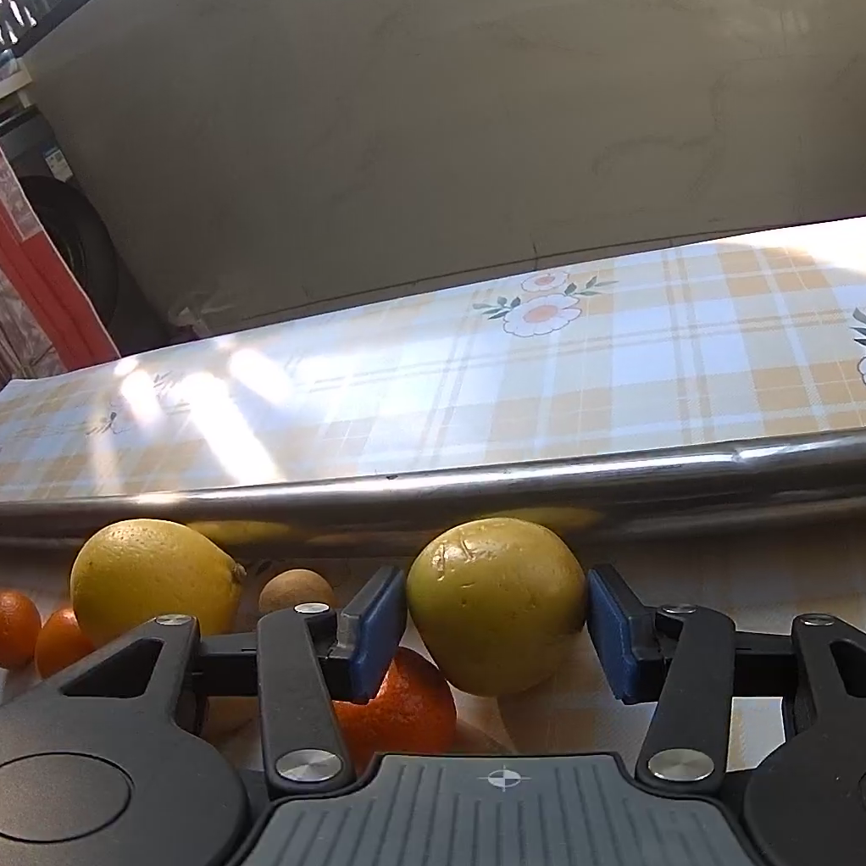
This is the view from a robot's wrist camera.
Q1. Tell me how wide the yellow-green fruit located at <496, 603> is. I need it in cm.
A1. It measures about 3.7 cm.

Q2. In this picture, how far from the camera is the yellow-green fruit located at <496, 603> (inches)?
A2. The camera is 4.9 in from the yellow-green fruit located at <496, 603>.

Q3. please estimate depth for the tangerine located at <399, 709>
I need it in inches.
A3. Somewhere near 5.4 in.

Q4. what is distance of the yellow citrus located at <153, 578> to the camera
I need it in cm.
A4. I'd estimate 17.9 cm.

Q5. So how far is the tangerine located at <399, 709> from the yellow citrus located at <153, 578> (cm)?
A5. approx 9.9 cm

